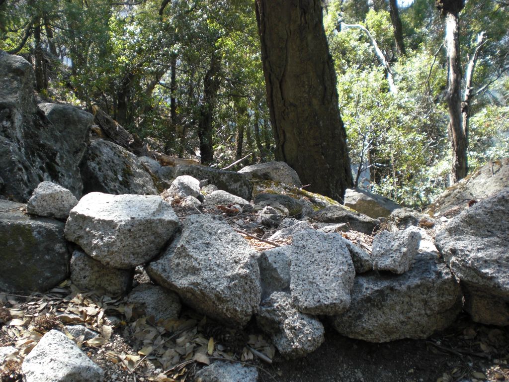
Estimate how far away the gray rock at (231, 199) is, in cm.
325.2
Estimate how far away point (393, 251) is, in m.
2.043
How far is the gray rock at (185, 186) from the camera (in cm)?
331.6
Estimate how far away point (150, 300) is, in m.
2.039
